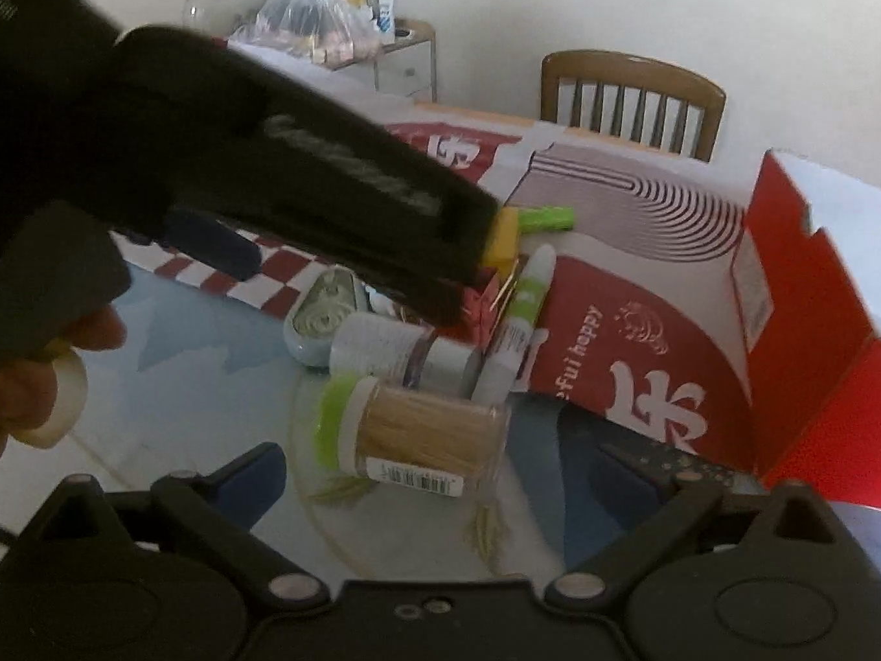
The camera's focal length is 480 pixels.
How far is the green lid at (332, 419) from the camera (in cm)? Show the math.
Actual size ≈ 4.2 cm
Opposite edges: (321, 464), (344, 373)
Size in the image = √((344 - 321)² + (464 - 373)²) = 94 px
Depth = focal length · actual size / size in the image = 480 · 4.2 / 94 = 21.4 cm
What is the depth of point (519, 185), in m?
0.436
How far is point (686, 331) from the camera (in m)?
0.289
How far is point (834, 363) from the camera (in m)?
0.155
